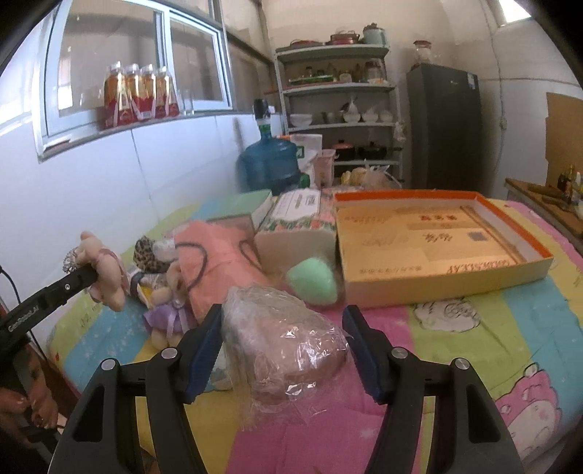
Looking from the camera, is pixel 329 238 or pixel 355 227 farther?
pixel 355 227

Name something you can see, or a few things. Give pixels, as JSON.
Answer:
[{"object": "orange-rimmed shallow box", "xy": [507, 221]}]

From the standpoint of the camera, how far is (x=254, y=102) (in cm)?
85.2

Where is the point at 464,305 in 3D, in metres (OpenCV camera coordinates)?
(0.172, 0.054, 0.163)

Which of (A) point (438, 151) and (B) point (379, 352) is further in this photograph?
(A) point (438, 151)

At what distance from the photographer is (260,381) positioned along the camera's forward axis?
7.6 cm

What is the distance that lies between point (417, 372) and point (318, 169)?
1.410 meters

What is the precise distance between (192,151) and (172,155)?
10.4 cm

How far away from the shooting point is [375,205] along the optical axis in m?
0.359

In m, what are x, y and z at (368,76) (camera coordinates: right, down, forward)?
(0.758, -1.602, 1.513)

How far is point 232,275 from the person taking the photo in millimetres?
183

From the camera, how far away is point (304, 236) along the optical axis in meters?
0.226

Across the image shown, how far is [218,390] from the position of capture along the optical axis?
5.64 inches

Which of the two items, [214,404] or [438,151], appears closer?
[214,404]

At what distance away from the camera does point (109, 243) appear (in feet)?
1.207

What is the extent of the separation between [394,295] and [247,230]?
17.6 cm

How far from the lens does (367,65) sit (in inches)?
57.69

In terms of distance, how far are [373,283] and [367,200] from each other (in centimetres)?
22.6
